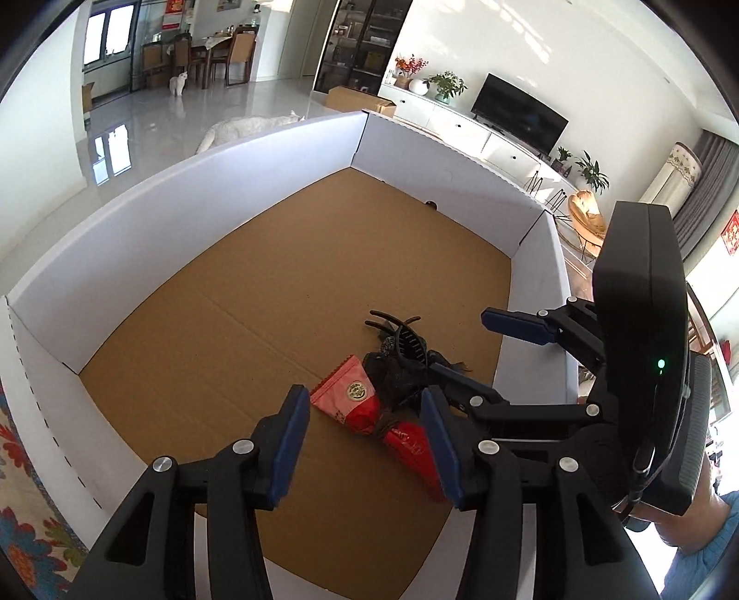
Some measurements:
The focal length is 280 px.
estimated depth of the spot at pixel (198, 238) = 20.0cm
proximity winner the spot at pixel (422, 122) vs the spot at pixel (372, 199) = the spot at pixel (372, 199)
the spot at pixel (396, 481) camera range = 16.0cm
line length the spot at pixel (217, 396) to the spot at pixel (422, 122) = 289.7cm
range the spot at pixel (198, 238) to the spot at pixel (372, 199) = 21.9cm
